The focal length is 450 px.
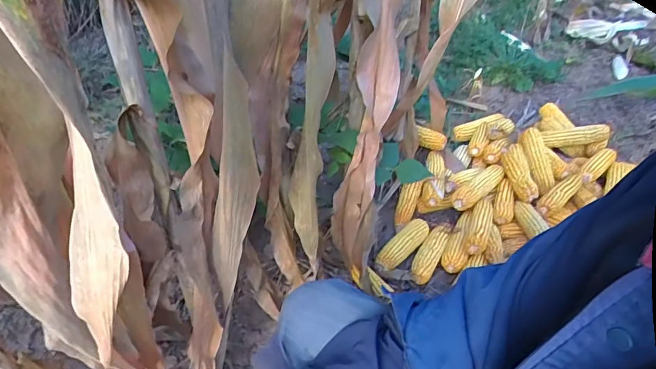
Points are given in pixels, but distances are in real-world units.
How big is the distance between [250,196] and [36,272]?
26.8 centimetres

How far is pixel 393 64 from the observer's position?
0.862 metres

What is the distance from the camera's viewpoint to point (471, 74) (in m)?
1.817

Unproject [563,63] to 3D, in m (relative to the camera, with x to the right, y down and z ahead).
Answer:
(1.062, -0.546, 2.018)

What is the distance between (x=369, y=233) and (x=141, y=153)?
56.0cm

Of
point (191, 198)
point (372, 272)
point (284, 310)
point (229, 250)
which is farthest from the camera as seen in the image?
point (372, 272)

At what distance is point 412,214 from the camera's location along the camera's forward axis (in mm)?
1270

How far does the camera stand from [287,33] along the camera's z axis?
64.0 cm

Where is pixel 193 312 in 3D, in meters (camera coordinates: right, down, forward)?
(-0.219, 0.208, 0.729)

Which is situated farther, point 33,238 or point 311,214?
point 311,214

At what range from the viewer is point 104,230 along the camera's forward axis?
0.341m

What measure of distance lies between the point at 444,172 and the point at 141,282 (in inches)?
36.71

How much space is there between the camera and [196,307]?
28.45 inches

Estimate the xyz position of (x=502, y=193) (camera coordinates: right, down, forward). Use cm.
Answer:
(49.1, 2.6, 125.8)

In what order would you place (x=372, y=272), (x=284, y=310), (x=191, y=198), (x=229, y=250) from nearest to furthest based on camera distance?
(x=284, y=310) < (x=191, y=198) < (x=229, y=250) < (x=372, y=272)

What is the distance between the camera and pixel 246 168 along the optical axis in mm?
578

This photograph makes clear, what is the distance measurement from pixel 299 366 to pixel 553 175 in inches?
42.67

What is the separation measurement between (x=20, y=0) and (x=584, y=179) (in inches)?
54.89

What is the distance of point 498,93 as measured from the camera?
6.064ft

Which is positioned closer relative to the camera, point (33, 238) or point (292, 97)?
point (33, 238)

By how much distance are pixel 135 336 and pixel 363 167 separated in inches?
20.61

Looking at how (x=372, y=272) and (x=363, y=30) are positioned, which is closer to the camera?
(x=363, y=30)

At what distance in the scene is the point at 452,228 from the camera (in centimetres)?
120.8
